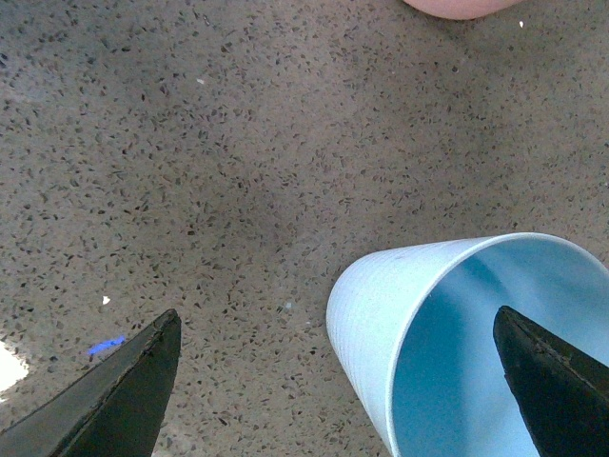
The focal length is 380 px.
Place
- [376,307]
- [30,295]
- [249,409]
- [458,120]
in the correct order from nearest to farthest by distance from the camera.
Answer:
[376,307], [30,295], [249,409], [458,120]

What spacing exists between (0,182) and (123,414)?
4.35 inches

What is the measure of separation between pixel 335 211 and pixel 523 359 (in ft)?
0.32

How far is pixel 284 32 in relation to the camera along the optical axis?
16.2 centimetres

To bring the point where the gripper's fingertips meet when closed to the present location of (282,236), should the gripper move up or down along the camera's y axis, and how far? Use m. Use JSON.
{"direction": "up", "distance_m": 0.021}

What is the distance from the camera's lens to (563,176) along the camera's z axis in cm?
20.2

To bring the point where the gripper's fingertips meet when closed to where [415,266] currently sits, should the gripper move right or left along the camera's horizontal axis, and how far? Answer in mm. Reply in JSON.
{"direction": "right", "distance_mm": 22}

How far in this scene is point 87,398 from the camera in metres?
0.07

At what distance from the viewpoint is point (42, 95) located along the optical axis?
13.8 cm

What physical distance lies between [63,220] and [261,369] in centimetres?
9.7

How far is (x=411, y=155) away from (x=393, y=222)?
33 millimetres

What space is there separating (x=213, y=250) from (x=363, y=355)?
0.08m

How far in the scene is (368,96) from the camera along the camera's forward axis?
0.17 meters

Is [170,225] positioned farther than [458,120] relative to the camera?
No

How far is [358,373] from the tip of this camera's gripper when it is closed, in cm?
2.1

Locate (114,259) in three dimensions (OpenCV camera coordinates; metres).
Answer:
(-0.073, 0.010, 0.144)

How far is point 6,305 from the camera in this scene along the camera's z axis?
13.5 centimetres

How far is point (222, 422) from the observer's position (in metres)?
0.15

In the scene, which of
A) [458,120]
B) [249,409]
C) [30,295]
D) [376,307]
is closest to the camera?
[376,307]

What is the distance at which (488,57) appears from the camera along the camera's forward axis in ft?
0.62

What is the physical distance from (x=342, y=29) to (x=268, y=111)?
5.2 centimetres

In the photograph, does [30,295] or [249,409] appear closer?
[30,295]

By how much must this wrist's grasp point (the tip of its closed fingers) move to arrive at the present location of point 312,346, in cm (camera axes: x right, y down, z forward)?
(-0.4, 2.7, 6.5)

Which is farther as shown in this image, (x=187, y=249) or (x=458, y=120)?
(x=458, y=120)

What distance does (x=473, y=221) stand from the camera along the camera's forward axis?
7.36 inches

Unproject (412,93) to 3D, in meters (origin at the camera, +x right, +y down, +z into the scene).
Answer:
(0.051, -0.066, 0.178)

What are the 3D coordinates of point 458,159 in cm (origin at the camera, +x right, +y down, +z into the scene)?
(7.5, -3.6, 18.5)
